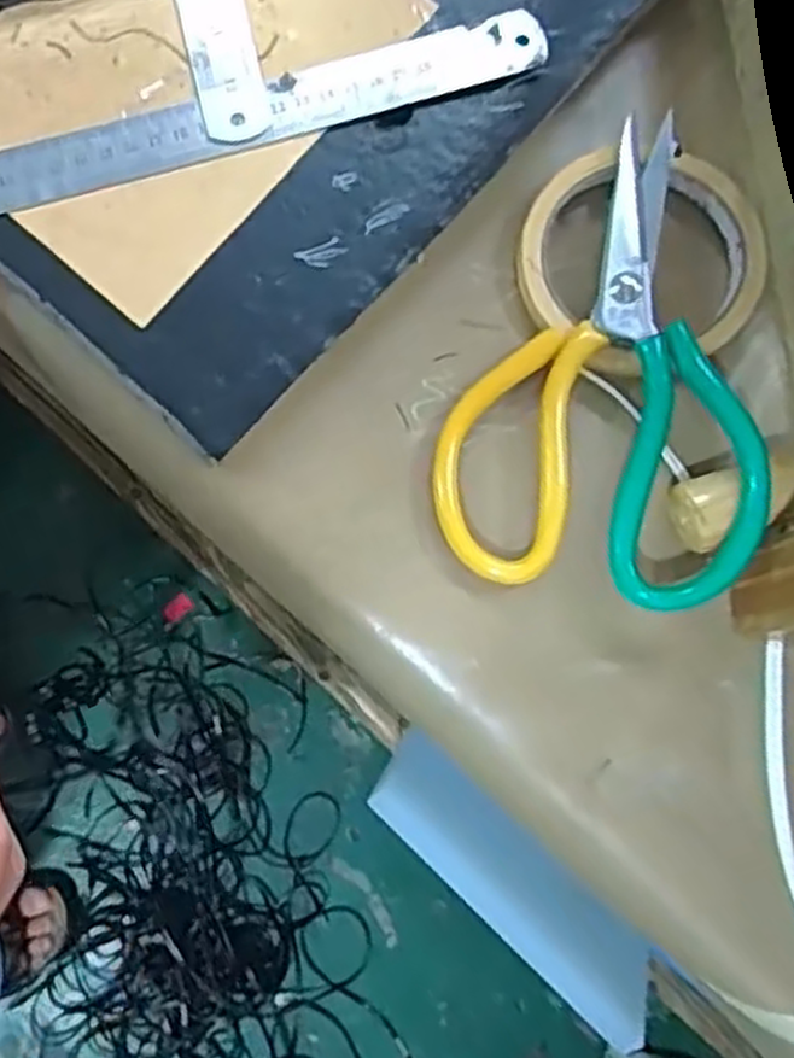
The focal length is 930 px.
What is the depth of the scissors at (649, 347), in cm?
35.9
